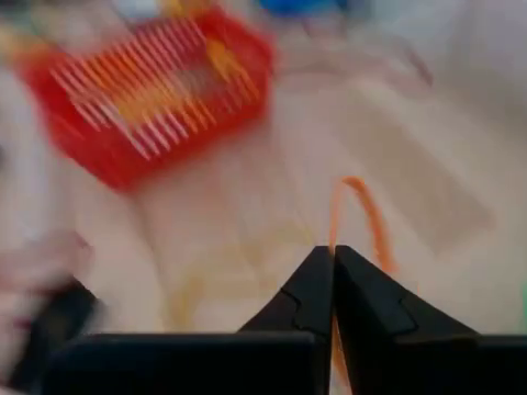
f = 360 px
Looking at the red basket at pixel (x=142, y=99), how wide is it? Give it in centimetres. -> 15.1 cm.
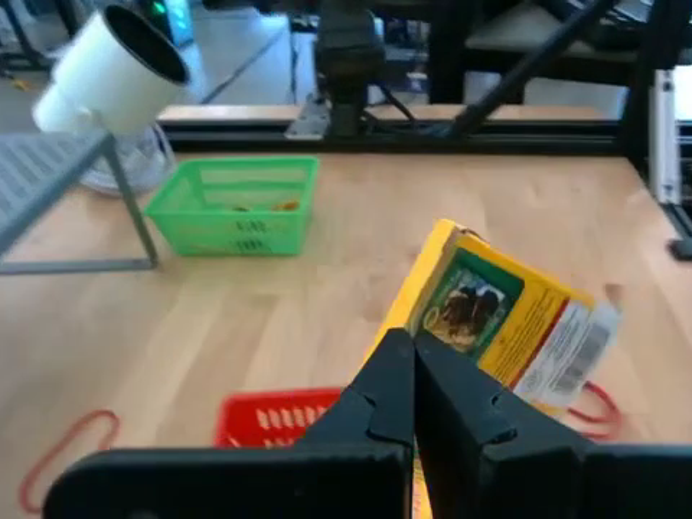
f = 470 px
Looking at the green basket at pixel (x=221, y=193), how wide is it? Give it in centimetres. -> 15.6 cm.
